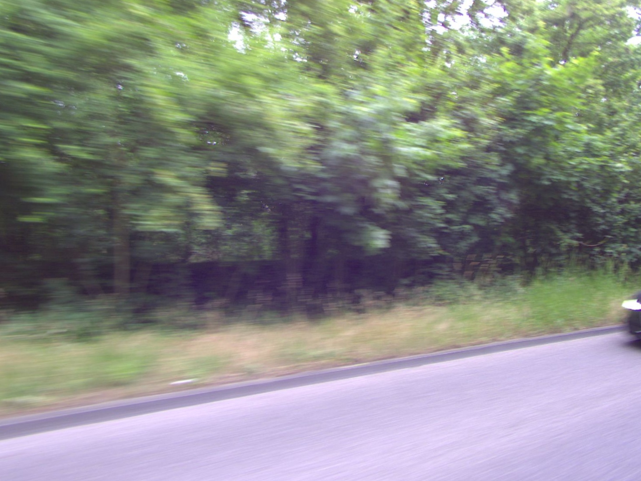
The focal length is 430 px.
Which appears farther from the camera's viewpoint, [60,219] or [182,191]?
[60,219]

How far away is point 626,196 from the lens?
1191cm

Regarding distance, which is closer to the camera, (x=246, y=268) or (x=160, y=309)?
(x=160, y=309)

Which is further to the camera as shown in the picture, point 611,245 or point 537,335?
point 611,245

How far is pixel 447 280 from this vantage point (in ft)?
31.7

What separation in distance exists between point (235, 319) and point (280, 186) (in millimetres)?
2178

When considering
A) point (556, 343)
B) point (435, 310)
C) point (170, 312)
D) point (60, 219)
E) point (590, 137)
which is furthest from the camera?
point (590, 137)

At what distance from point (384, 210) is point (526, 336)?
2.95 m

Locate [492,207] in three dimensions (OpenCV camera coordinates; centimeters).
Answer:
(374, -69, 952)

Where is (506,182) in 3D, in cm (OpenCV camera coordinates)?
(402, -122, 946)

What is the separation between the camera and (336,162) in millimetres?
5670

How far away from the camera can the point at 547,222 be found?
1089 centimetres

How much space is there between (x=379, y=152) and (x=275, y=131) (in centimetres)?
142

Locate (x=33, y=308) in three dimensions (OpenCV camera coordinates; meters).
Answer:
(-4.09, 0.93, 6.04)

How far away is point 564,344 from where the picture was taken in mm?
6747

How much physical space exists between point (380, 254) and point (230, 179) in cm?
340

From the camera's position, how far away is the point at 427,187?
27.9ft

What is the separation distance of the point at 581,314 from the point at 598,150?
4373 millimetres

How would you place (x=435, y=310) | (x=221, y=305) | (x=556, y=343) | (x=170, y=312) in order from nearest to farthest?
(x=170, y=312), (x=556, y=343), (x=221, y=305), (x=435, y=310)

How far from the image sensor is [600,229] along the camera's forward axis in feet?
40.3

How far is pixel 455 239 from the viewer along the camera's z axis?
10600 millimetres

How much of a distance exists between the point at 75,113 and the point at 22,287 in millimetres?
3846

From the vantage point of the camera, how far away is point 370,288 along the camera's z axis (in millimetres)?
8573
